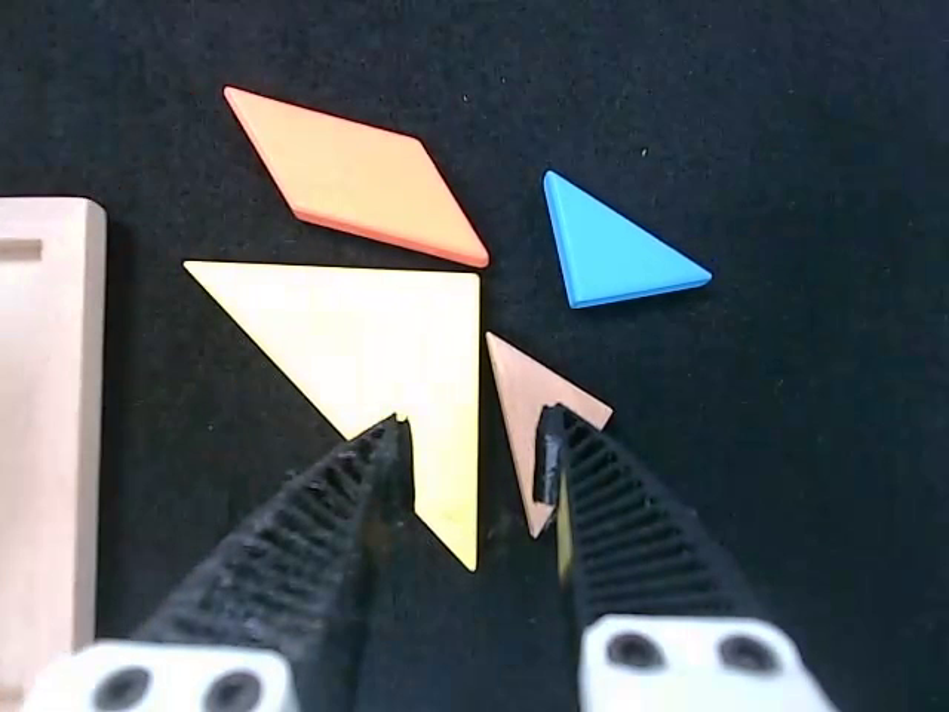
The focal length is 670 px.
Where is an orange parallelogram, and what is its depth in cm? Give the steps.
Pixel: (358, 177)
Edge pixels: (341, 230), (370, 126)
Size in the image = √((370 - 341)² + (230 - 126)²) = 108 px
Actual size ≈ 2.8 cm
Depth = focal length · actual size / size in the image = 670 · 2.8 / 108 = 17.4 cm
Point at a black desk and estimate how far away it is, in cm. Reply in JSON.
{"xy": [771, 149], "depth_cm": 17.9}
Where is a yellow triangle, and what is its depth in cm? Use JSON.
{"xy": [372, 341], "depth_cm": 15.9}
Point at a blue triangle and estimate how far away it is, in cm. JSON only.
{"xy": [608, 245], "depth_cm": 16.3}
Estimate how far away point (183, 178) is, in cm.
16.9
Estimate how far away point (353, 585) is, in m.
0.094
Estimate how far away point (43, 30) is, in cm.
17.2
